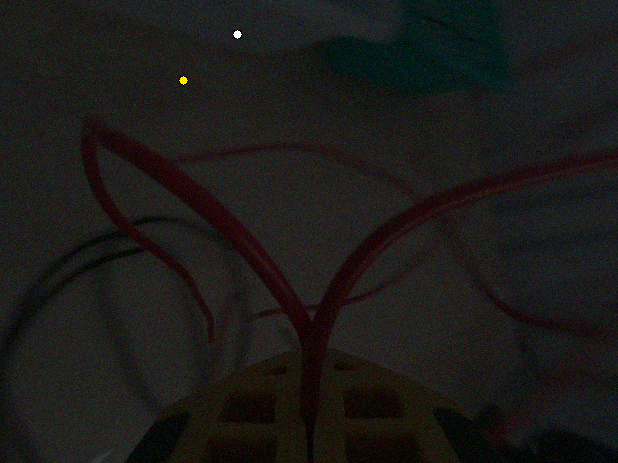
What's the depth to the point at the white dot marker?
~25.9 cm
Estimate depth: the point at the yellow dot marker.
~26.1 cm
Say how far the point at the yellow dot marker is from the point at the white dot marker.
~4.9 cm
